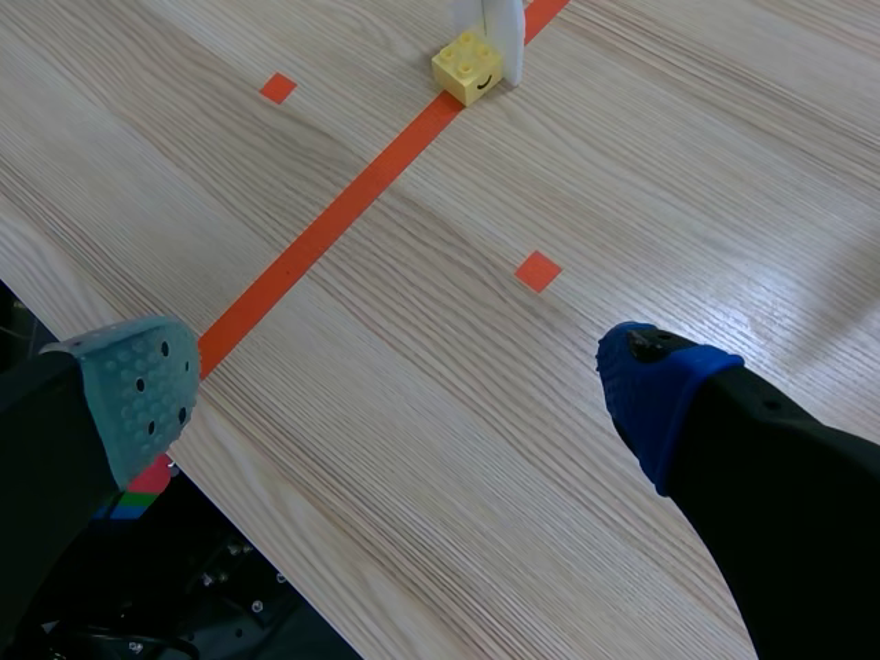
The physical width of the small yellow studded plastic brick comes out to 3.7 cm.
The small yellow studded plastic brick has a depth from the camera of 33.5 cm.
